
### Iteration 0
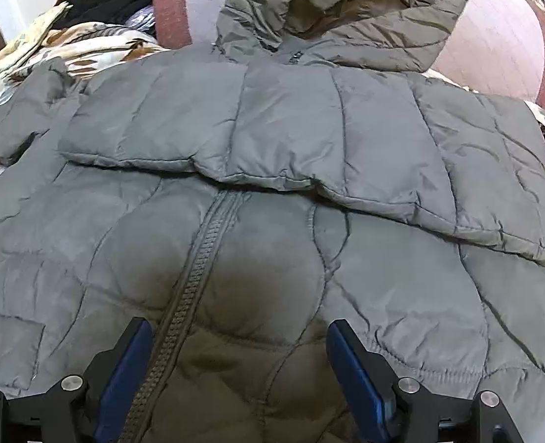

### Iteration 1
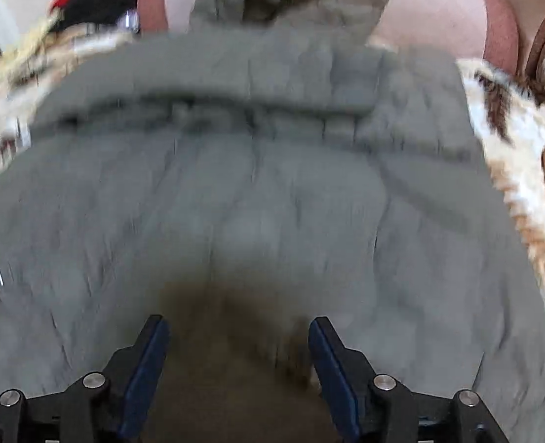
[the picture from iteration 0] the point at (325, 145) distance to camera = 16.5 cm
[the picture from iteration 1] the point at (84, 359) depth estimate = 12.1 cm
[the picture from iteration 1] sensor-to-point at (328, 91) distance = 21.5 cm
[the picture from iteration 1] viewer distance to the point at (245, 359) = 12.7 cm
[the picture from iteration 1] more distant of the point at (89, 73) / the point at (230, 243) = the point at (89, 73)
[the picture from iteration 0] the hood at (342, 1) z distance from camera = 31.6 cm
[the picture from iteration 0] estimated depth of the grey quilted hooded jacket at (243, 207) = 17.2 cm
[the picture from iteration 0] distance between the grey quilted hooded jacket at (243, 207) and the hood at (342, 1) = 33.8 cm
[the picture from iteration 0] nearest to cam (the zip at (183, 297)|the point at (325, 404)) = the point at (325, 404)
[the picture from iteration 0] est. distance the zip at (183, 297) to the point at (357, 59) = 29.6 cm
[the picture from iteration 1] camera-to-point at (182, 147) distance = 23.3 cm
